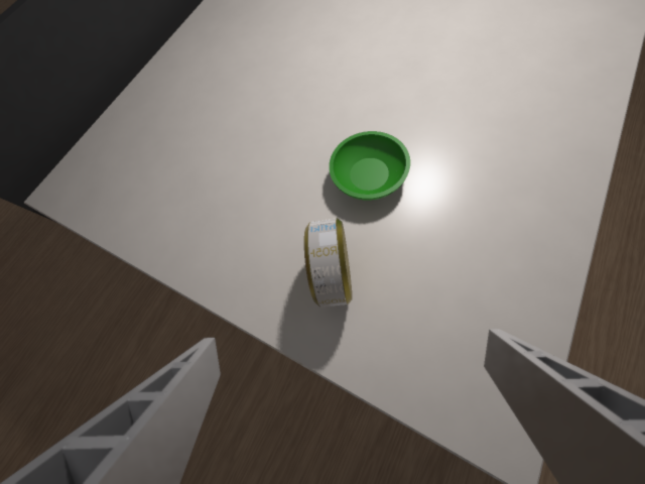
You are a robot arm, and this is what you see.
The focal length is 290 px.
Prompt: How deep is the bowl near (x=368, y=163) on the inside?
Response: 2.2 centimeters.

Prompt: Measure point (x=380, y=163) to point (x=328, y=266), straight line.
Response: 18.2 centimeters.

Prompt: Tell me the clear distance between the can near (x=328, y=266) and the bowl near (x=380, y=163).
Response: 4.4 centimeters.

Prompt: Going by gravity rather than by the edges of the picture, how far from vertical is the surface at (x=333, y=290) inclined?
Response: 35°.

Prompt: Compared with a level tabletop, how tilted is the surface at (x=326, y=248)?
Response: 2°.

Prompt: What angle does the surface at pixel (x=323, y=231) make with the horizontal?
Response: 24°.

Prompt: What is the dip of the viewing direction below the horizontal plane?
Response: 66°.

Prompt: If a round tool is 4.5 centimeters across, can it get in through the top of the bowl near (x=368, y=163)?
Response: Yes.

